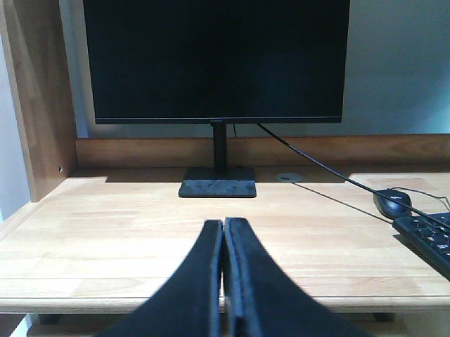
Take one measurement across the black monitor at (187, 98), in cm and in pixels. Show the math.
True span ≈ 53.8 cm
Edge pixels: (93, 98), (342, 98)
Span in the image = 342 - 93 = 249 px
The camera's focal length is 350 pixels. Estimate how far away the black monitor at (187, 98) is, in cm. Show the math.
Distance = focal length * true span / span in the image = 350 * 53.8 / 249 = 75.6 cm
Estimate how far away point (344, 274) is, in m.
0.523
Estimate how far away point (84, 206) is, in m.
0.726
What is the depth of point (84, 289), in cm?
48.2
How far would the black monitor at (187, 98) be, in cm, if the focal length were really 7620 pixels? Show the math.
Distance = focal length * true span / span in the image = 7620 * 53.8 / 249 = 1646.4 cm
